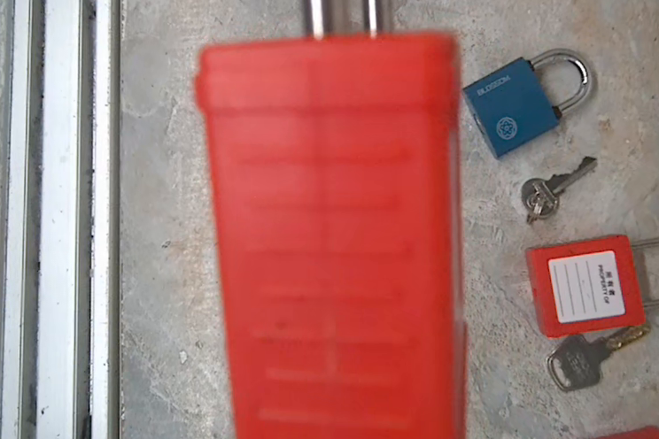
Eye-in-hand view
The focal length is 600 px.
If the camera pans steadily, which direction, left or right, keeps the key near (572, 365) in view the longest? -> right
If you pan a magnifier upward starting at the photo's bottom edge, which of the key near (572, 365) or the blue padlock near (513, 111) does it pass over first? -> the key
